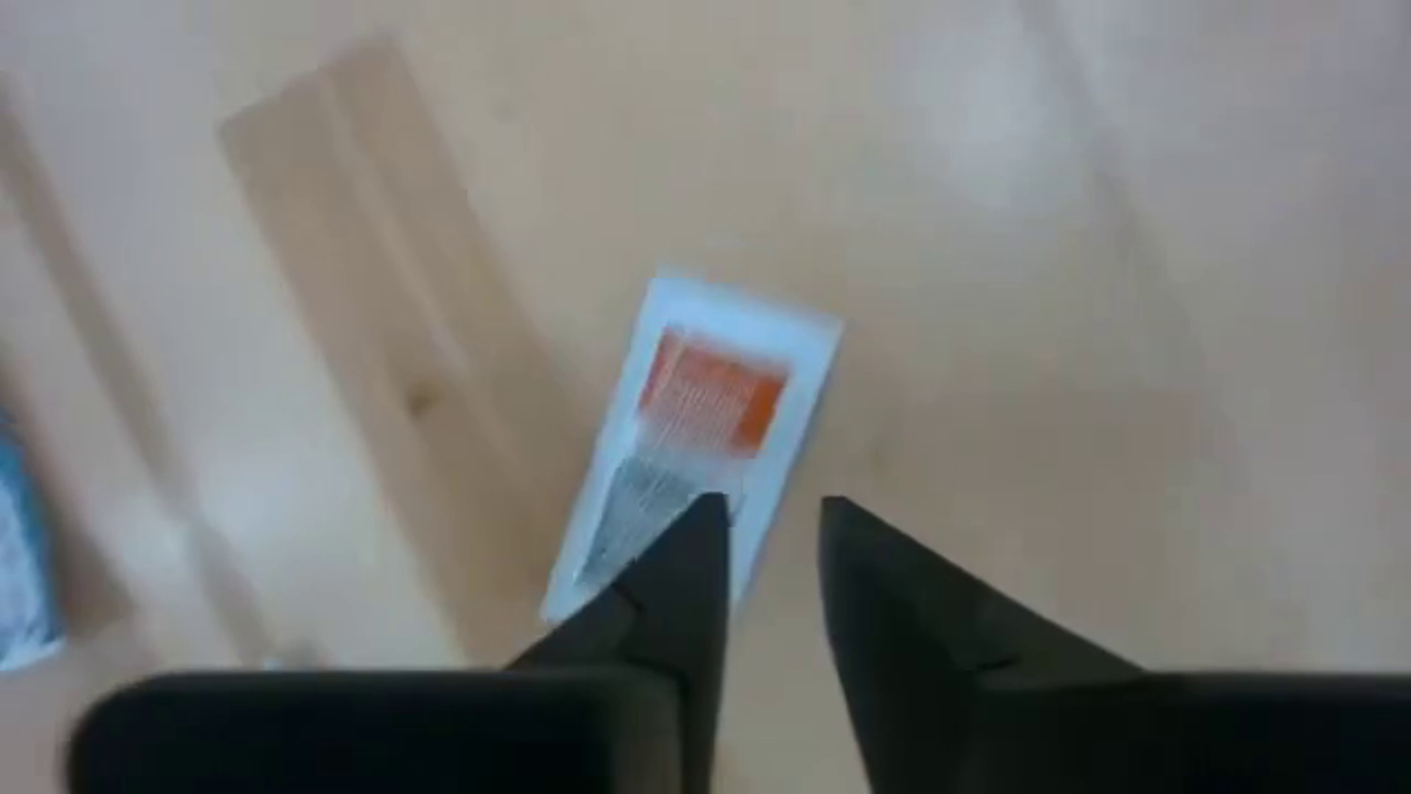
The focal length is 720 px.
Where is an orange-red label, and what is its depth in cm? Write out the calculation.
Location: (708, 404)
Edge pixels: (649, 377), (773, 417)
Size in pixels = sqrt((773 - 649)^2 + (417 - 377)^2) = 130 px
Physical size ≈ 2.1 cm
Depth = focal length * physical size / size in pixels = 720 * 2.1 / 130 = 11.6 cm
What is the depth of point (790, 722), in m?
0.121
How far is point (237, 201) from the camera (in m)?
0.125
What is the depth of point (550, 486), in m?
0.122
